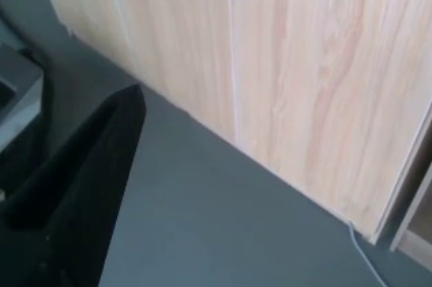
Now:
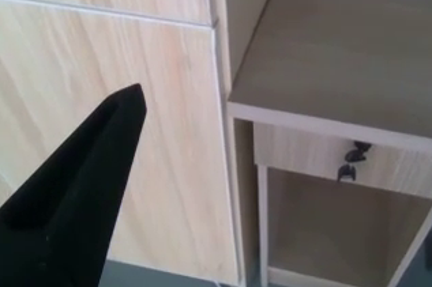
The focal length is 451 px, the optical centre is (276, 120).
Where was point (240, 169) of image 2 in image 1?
out of view
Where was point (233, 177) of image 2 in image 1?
[427, 120]
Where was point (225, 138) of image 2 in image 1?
out of view
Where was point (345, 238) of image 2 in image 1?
out of view
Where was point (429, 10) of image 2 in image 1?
out of view
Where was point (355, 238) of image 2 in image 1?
out of view
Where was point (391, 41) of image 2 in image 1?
out of view
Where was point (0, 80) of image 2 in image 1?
out of view
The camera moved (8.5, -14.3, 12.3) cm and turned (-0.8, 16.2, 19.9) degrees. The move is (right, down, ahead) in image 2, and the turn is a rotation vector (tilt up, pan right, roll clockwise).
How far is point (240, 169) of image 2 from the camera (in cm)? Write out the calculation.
Same point in image 1: out of view, so can't triangulate
Depth by eye ≈ 67.2 cm
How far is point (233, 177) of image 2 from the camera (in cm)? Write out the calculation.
Same point in image 1: (427, 120)
Lens distortion: small
Without the rotation = (427, 120) rotated by (0.8, -16.2, -19.9) degrees = (287, 86)
Shift in y = 86 − 177 = -91 px
Pixels from centre = 86 − 120 = -34 px
Depth = (focal length × move down − pixels from centre × move ahead) / shift = (451 × (-14.3) − (-34) × 12.3) / (-91) = (-6449.3 − (-418.2)) / (-91) = -6031.1 / (-91) = 66.3 cm
